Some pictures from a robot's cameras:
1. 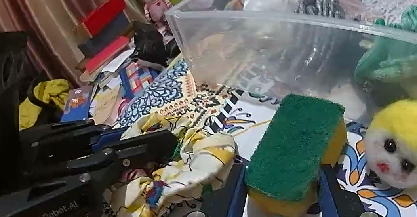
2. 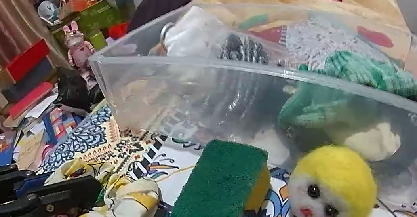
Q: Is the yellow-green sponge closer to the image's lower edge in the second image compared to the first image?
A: yes
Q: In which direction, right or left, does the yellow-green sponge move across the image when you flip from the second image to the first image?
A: right
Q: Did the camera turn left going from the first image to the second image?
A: no
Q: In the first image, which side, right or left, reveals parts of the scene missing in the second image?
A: left
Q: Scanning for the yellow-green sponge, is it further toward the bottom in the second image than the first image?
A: yes
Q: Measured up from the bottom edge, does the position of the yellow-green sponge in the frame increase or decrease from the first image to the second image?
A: decrease
